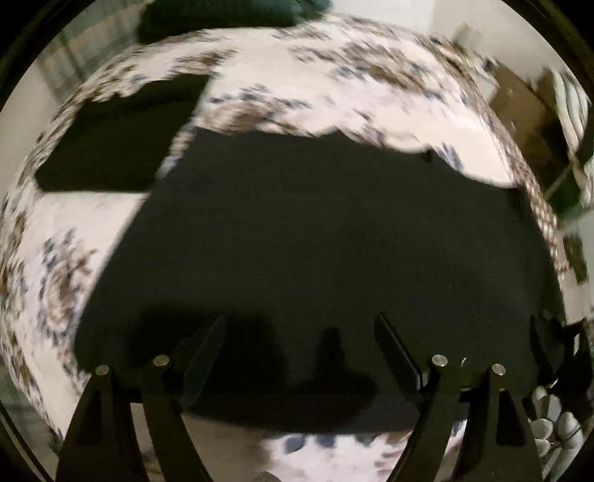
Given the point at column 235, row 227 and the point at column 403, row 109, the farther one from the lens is the point at column 403, row 109.
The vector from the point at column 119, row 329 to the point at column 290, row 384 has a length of 5.2 inches.
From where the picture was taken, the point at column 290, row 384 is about 4.7 inches away.
